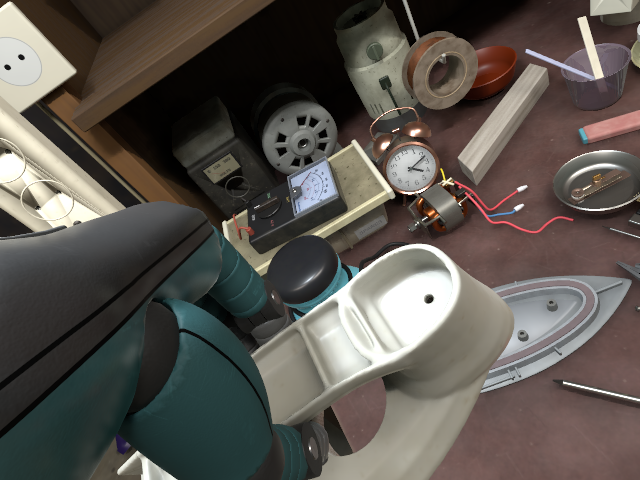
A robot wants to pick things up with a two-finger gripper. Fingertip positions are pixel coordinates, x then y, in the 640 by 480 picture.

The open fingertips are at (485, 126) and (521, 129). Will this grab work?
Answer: Yes

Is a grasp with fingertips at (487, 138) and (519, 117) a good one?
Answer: No

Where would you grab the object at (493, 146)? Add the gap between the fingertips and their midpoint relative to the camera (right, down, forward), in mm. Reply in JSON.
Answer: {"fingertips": [[479, 126], [531, 127]], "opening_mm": 73, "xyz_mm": [259, -159, 622]}

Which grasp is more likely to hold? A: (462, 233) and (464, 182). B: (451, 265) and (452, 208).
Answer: A

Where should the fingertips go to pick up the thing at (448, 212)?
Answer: [[429, 241], [452, 190]]

